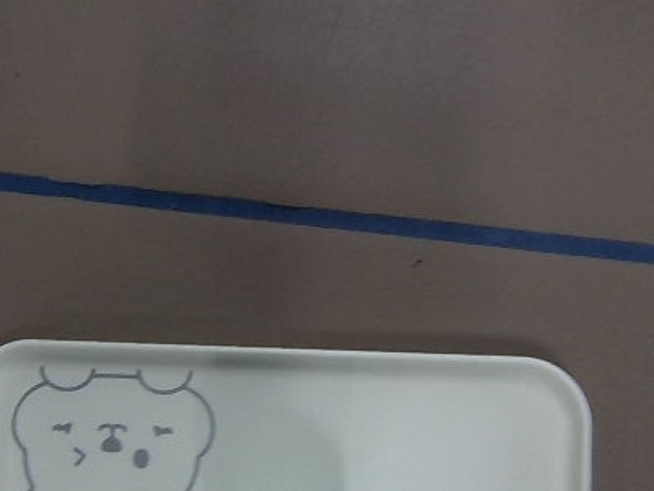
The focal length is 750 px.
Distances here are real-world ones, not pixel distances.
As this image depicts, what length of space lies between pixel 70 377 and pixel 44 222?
81 mm

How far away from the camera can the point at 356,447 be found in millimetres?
377

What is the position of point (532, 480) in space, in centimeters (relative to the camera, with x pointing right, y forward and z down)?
(10.1, 37.7, 11.5)

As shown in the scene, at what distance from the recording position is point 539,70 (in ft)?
1.303

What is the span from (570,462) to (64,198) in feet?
0.942

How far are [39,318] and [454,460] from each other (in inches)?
8.71

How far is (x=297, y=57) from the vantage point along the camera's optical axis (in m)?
0.395

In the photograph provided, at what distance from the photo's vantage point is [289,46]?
0.395m

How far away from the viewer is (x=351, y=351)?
1.226 ft

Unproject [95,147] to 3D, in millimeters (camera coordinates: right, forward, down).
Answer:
(-121, 388, -51)

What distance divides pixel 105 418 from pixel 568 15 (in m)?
0.315

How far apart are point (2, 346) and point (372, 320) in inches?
7.31

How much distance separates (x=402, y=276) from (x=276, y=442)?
10.5 cm

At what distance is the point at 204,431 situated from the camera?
1.232 ft

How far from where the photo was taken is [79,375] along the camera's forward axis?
375mm

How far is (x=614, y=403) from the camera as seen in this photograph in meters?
0.384

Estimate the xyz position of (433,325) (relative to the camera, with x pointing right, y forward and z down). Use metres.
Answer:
(0.053, 0.385, 0.040)

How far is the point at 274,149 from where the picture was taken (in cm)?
39.0
